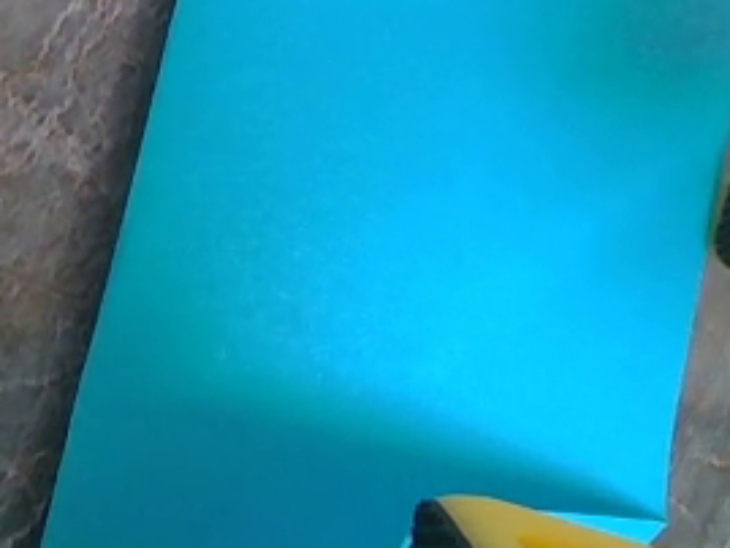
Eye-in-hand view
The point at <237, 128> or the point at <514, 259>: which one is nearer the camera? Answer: Going with the point at <237, 128>.
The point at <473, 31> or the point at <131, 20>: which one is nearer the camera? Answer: Going with the point at <131, 20>.
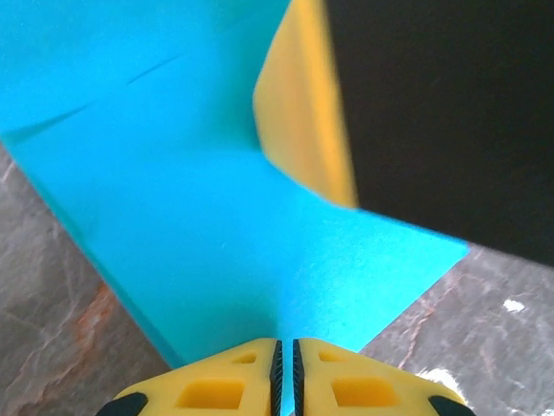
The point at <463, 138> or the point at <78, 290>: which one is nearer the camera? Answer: Going with the point at <463, 138>.
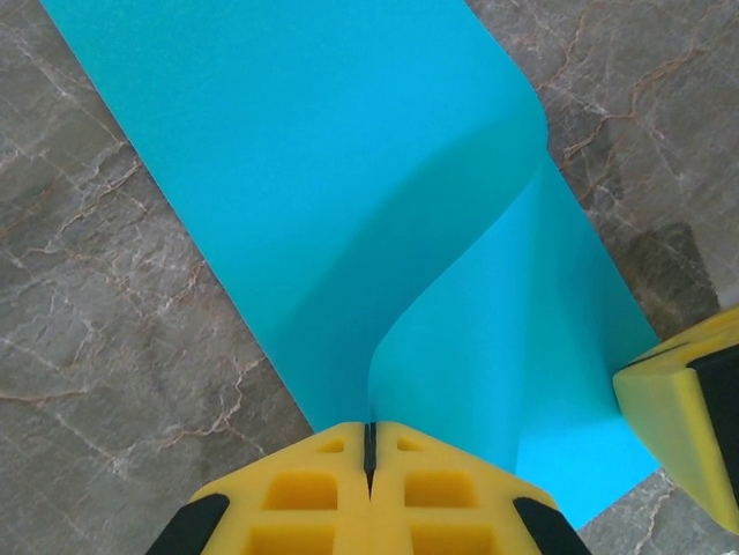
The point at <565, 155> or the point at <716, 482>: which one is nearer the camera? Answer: Going with the point at <716, 482>.
